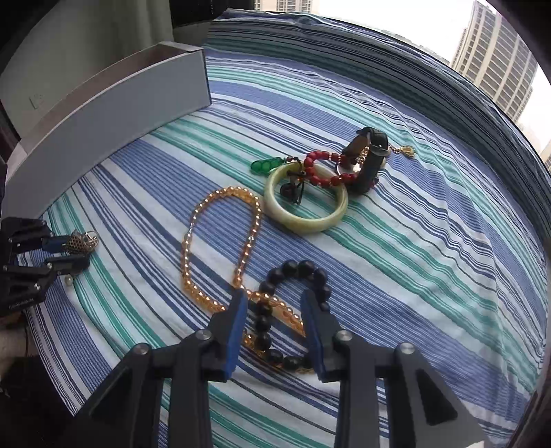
What is the depth value of the surface at (155,195)?
Answer: about 19.9 cm
Judging by depth only, is the surface at (231,99) nearer to the viewer than the surface at (264,281)? Write 1 for yes and 0 for no.
Answer: 0
Check whether the distance from the camera to the surface at (301,215) exceeds 43 cm. Write 1 for yes and 0 for no.
Answer: 0
For my depth test, please say which of the surface at (140,115) and the surface at (271,273) is the farther object.
Answer: the surface at (140,115)
